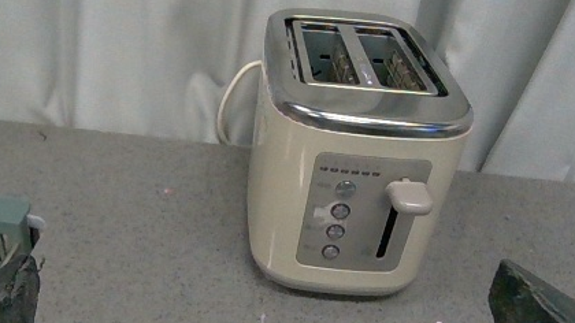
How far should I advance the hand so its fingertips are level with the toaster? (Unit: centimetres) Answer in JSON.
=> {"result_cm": 26.6}
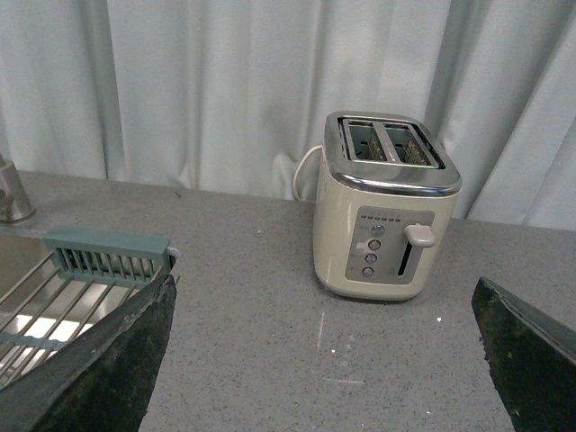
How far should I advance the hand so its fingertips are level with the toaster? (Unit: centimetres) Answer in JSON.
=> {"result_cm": 26.4}
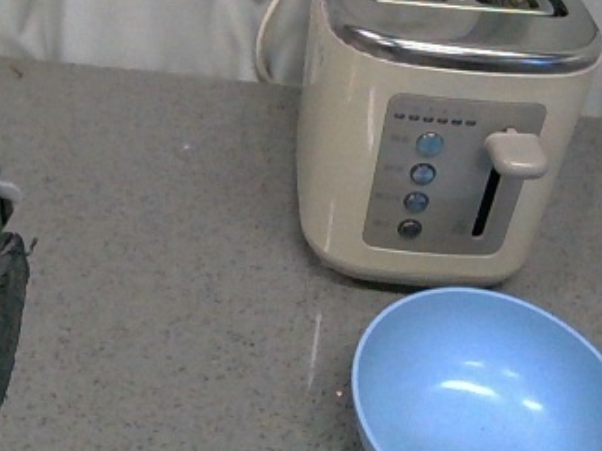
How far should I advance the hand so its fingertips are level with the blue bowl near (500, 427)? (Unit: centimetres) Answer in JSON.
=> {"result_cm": 18.2}
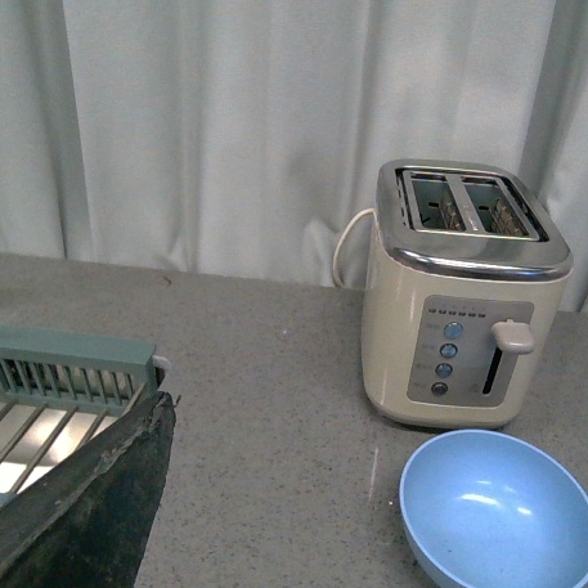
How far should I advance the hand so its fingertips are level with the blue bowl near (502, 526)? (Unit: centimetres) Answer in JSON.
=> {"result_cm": 18.1}
